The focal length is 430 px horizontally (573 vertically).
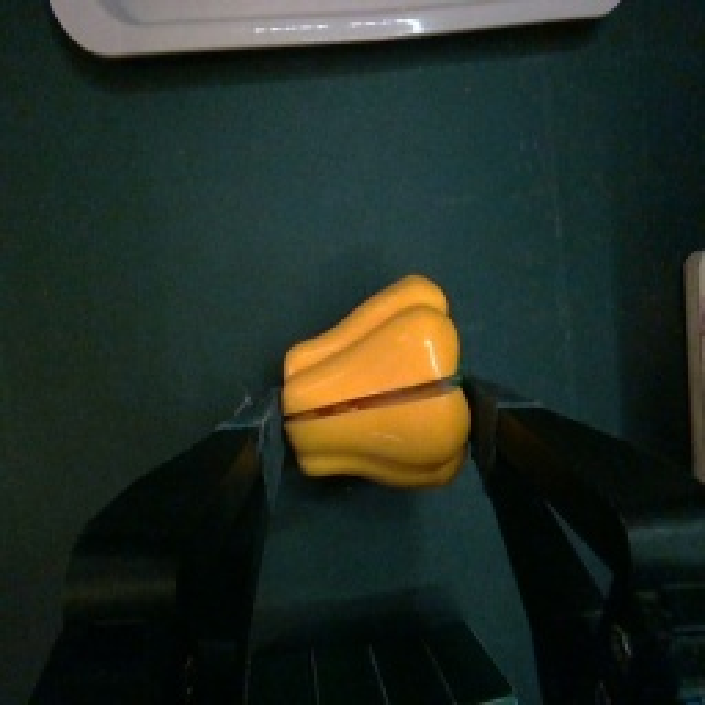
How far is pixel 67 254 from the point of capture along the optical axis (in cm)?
15.2

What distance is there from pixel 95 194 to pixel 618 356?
21.9 centimetres

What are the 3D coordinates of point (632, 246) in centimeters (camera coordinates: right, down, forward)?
(12.6, -3.5, 19.5)

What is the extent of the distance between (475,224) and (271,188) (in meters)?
0.084

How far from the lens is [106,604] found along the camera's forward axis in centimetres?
7.0

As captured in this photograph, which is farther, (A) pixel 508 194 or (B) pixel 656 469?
(A) pixel 508 194

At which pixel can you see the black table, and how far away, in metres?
(166, 221), 0.159 metres

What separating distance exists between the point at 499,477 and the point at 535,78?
0.140 metres

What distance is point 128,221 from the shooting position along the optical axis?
156 millimetres

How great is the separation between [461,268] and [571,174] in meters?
0.063

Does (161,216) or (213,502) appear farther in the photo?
(161,216)

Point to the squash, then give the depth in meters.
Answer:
(378, 384), 0.128 meters

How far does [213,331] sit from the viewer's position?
0.161m

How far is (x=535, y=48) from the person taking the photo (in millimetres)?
190

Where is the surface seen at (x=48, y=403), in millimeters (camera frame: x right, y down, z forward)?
(-108, 14, 151)

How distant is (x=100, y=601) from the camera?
0.230ft

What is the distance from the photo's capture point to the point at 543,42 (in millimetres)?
190

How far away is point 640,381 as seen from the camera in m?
0.192
